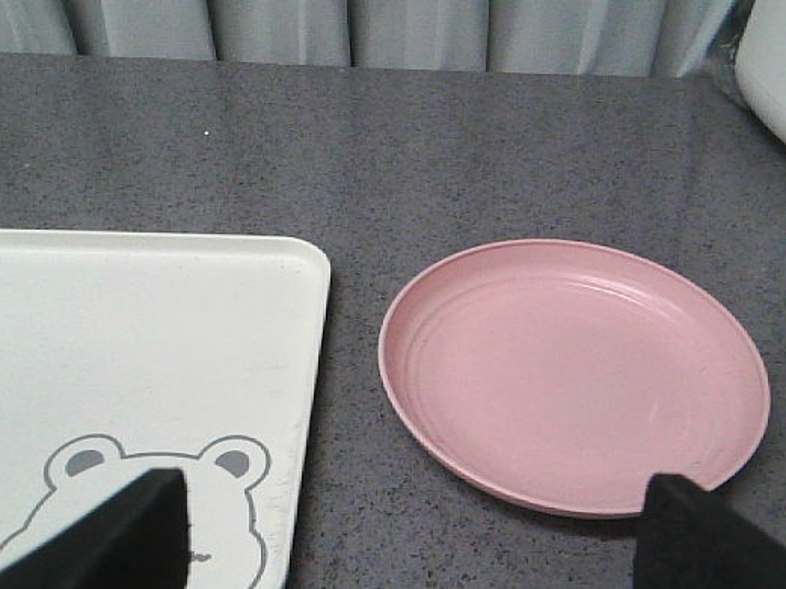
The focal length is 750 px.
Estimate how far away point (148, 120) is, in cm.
62.6
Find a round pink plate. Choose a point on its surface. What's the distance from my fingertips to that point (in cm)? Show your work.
Where the fingertips would meet: at (420, 528), depth ≈ 12.0 cm
Round pink plate: at (563, 370), depth ≈ 41.3 cm
Ahead = object depth − fingertip depth = 41.3 − 12.0 = 29.3 cm
Right of the fingertips ≈ 7.9 cm
Down from the fingertips ≈ -1.4 cm
Straight-line distance = √(ahead² + right² + down²) = √(29.3² + 7.9² + (-1.4)²) = 30.4 cm
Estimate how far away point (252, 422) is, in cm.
38.2
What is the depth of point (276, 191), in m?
0.55
